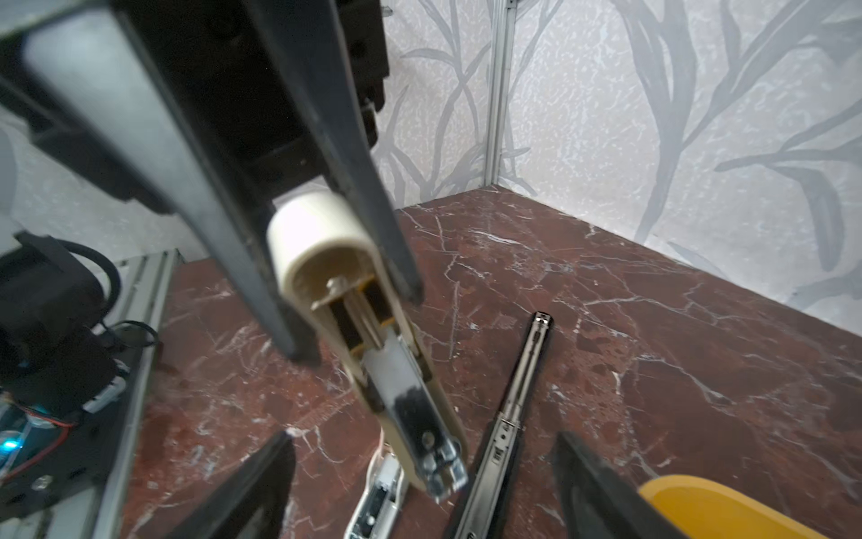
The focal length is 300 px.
If a lamp at the camera lit two equally pale objects, which would get more light, the long thin metal rail near (522, 396) or the cream stapler near (327, 234)?

the cream stapler

To make 'the cream stapler near (327, 234) is ___ the camera than the long thin metal rail near (522, 396)' true, which would you put in the blank, closer to or farther from?

closer to

